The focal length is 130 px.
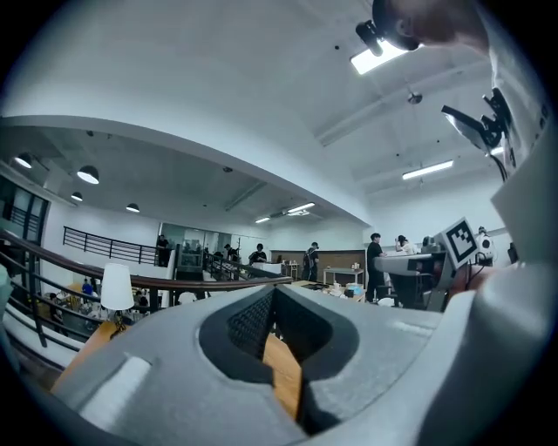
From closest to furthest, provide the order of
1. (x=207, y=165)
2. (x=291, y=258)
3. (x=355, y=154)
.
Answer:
(x=355, y=154) → (x=207, y=165) → (x=291, y=258)

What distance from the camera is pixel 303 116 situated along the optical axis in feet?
6.812

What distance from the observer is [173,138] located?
885mm

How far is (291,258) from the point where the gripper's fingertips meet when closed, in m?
5.953

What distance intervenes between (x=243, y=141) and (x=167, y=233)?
530.2 cm

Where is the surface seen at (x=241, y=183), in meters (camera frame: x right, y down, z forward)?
(-1.180, -1.272, 4.202)

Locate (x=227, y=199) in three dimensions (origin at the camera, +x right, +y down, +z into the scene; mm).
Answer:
(-2054, -939, 5240)

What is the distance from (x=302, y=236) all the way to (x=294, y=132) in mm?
4451

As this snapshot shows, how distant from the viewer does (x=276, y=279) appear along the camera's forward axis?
1.382 meters

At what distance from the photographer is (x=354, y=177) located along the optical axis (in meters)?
3.423

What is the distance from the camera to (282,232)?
6476 mm

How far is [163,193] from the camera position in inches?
165.42

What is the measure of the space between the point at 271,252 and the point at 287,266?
1.117 metres

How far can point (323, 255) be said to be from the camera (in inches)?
197.91

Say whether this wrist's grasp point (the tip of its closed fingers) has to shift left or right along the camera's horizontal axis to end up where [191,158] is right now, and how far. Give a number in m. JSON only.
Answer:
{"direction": "left", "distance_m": 2.271}

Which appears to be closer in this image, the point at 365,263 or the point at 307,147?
the point at 307,147

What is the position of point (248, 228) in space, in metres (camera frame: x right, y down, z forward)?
(-1.285, 0.327, 6.014)

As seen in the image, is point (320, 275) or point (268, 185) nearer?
point (268, 185)

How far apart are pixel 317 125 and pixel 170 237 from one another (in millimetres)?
6172

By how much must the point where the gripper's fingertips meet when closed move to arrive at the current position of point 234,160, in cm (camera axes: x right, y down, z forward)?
(-44.9, -68.7, 115.3)

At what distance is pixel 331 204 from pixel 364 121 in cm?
165.3

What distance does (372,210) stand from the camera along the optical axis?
389.7 cm

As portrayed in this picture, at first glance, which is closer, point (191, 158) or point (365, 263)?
point (191, 158)

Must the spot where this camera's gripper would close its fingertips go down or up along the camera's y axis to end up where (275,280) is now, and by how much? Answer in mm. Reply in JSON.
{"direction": "down", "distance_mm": 586}

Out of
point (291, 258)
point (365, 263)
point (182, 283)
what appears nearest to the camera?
point (182, 283)

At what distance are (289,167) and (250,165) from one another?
1.962ft

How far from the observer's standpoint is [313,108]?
190.8 cm
